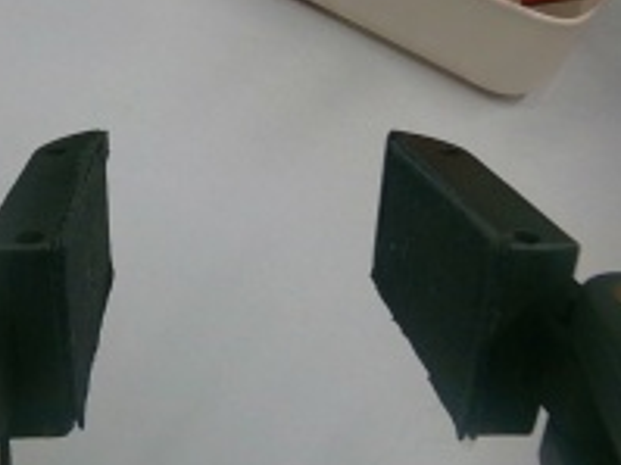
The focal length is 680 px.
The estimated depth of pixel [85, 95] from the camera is 0.278 meters.
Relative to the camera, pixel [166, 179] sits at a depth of 0.258 meters.
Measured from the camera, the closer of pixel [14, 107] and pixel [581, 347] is pixel [581, 347].
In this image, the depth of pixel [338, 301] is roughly 0.241 meters.
